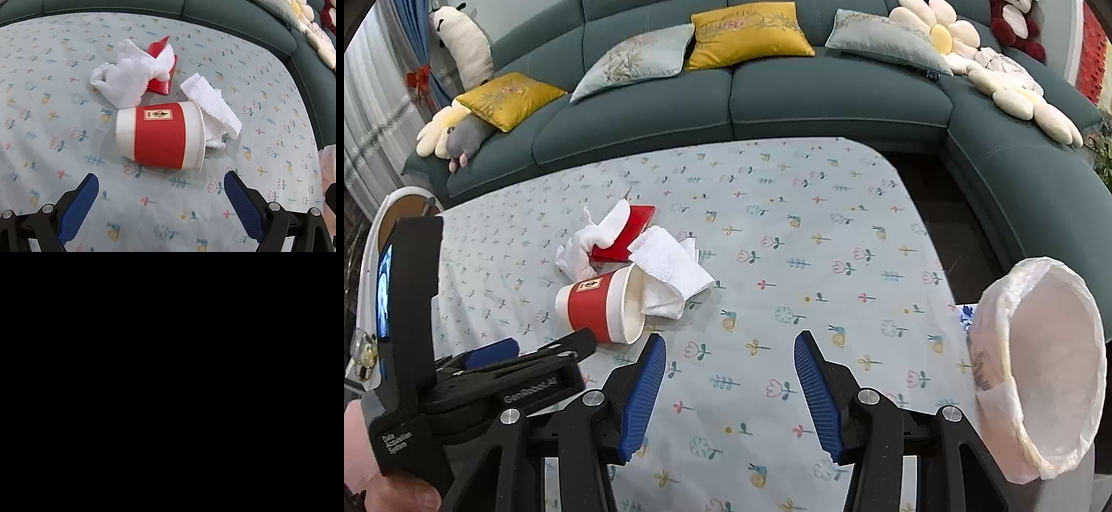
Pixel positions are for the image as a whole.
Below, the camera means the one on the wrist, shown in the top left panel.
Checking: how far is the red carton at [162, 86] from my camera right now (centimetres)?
About 22.2 cm from the camera.
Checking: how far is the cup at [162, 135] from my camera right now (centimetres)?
About 15.5 cm from the camera.
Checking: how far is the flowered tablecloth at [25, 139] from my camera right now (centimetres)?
About 16.2 cm from the camera.
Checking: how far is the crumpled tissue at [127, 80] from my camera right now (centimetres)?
About 18.3 cm from the camera.
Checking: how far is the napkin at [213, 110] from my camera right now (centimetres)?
About 19.0 cm from the camera.
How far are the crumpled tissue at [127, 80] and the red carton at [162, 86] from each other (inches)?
Estimated: 2.2 in.
